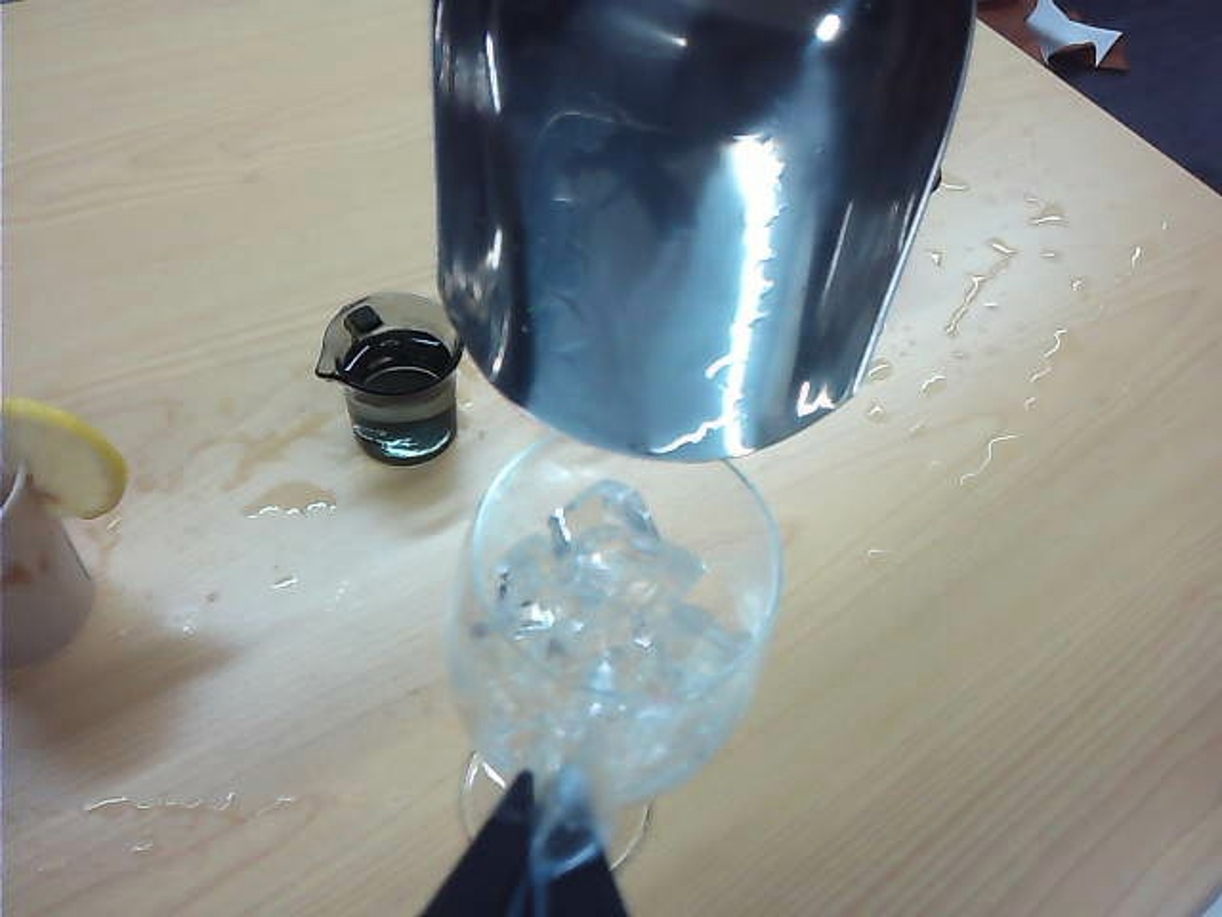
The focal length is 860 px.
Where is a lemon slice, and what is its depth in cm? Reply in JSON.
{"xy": [67, 455], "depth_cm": 29.2}
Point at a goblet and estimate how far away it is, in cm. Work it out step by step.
Location: (766, 554)
Endpoints: (450, 621), (754, 680)
Apparent size = √((754 − 450)² + (680 − 621)²) = 310 px
Physical size ≈ 13.4 cm
Depth = focal length × physical size / apparent size = 860 × 13.4 / 310 = 37.2 cm
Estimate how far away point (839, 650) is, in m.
0.39
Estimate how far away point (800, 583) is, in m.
0.41
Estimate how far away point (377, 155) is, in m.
0.54
